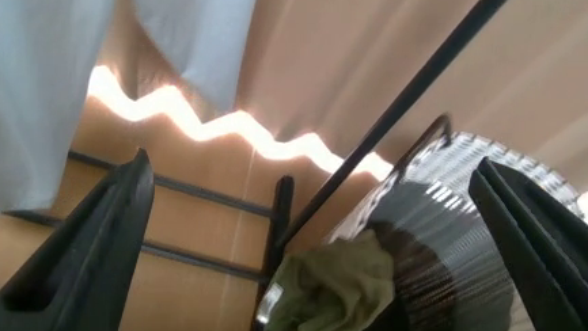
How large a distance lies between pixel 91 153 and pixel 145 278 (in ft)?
0.915

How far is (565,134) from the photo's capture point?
1.003 metres

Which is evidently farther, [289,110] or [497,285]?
[289,110]

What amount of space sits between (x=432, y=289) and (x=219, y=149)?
0.567 m

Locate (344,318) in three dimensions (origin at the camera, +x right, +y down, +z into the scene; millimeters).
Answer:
(55, 167, 474)

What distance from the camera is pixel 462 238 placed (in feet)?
2.911

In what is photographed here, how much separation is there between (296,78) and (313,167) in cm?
22.0

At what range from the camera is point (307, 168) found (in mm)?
1080

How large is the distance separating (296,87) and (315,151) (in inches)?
6.87

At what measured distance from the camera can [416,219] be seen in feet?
3.030

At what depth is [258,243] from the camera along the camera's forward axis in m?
0.953

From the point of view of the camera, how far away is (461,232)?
885 mm

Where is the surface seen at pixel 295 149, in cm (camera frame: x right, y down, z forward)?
(0.4, -3.8, 108.8)

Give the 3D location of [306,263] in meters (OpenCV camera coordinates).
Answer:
(0.014, 0.112, 0.498)

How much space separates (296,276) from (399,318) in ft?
1.852

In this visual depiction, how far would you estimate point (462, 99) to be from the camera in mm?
987

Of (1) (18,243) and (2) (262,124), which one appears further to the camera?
(2) (262,124)

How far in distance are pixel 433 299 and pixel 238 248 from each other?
43.8 cm

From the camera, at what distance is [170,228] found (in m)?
0.876

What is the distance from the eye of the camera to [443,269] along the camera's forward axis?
949 millimetres

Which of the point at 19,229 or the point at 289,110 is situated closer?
the point at 19,229
